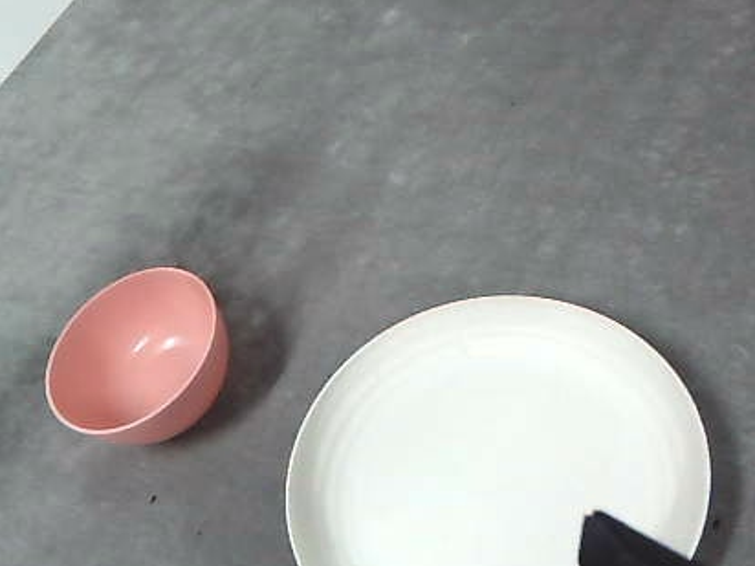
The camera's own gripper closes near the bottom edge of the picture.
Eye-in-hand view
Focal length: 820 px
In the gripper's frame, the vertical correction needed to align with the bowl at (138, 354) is 13 cm down.
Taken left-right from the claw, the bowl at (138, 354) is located 9 cm left.
